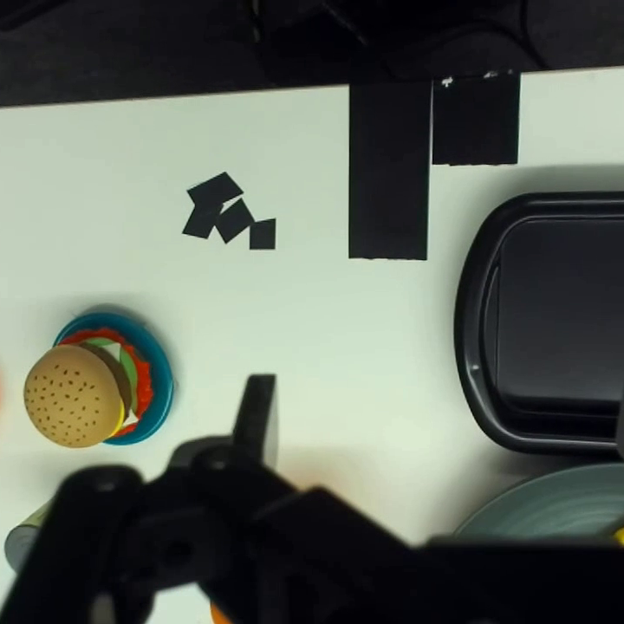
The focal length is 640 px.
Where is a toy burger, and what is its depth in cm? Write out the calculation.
Position in the image: (98, 386)
Edges: (24, 385), (172, 374)
Apparent size = √((172 − 24)² + (385 − 374)²) = 148 px
Actual size ≈ 9.3 cm
Distance from the camera = focal length × actual size / apparent size = 640 × 9.3 / 148 = 40.2 cm
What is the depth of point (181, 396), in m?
0.456
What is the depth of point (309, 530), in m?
0.090
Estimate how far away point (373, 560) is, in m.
0.084
